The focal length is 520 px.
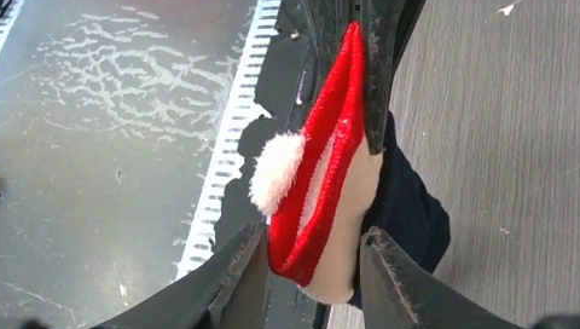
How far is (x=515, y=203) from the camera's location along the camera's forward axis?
1.205ft

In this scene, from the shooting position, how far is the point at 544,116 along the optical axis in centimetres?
38.4

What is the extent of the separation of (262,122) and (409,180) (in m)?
0.272

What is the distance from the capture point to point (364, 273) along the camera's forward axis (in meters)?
0.132

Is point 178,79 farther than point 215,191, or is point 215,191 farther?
point 178,79

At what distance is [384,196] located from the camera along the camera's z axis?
0.608ft

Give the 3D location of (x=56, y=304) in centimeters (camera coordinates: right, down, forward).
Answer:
(-20.9, 12.6, 47.8)

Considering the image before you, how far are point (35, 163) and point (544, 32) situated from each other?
50.1 centimetres

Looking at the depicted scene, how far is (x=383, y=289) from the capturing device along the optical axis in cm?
9.7

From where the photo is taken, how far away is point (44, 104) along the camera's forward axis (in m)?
0.585

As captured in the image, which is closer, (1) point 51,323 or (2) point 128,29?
(1) point 51,323

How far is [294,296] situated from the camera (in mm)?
401

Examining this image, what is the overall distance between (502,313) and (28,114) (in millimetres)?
519

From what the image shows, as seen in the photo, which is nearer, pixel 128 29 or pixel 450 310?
pixel 450 310

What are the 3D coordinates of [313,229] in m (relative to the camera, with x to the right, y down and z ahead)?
(0.006, 0.017, 0.138)

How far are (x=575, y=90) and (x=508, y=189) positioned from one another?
9.4 cm

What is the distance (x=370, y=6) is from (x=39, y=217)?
477 mm

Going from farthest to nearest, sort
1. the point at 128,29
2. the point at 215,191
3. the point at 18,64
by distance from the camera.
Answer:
the point at 18,64 → the point at 128,29 → the point at 215,191

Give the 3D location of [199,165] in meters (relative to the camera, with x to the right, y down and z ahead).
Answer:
(-0.081, 0.001, 0.479)

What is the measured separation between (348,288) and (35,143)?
490mm

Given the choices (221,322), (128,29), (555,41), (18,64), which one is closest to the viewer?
(221,322)

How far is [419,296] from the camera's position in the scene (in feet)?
0.296

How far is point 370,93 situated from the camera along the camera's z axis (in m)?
0.151
